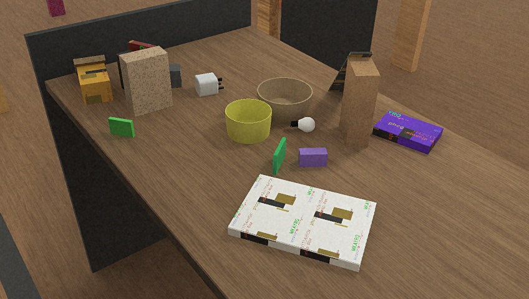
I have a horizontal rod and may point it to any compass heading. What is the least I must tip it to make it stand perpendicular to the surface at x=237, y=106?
3 degrees
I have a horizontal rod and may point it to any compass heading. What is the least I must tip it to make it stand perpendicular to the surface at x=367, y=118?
0 degrees
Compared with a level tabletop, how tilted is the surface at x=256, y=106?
87 degrees
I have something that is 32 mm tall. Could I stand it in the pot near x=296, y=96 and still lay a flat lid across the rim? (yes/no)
yes
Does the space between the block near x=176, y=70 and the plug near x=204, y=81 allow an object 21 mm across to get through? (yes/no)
yes
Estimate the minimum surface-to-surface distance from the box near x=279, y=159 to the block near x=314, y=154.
28 mm
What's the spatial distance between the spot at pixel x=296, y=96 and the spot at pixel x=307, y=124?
137 mm
